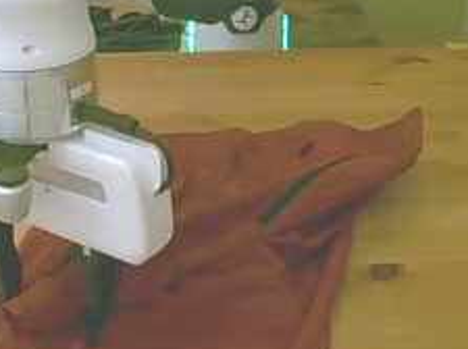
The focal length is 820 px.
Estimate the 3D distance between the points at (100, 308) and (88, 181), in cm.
11.4
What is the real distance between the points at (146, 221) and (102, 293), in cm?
9.4
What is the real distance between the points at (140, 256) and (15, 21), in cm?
16.2
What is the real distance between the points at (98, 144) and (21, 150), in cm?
5.3
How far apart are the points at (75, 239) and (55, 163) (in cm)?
6.0
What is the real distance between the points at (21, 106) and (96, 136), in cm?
5.0
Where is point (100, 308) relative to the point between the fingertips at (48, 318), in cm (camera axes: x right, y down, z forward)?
4.0, -1.8, -4.3
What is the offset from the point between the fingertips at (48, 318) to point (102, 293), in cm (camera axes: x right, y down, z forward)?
4.2, -3.0, -5.0
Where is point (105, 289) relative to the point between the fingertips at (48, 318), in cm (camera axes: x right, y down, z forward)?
4.3, -3.3, -5.0
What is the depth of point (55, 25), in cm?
48.2
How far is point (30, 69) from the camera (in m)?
0.484
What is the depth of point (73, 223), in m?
0.531
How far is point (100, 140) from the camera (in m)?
0.507
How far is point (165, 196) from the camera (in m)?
0.513
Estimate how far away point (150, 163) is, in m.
0.490
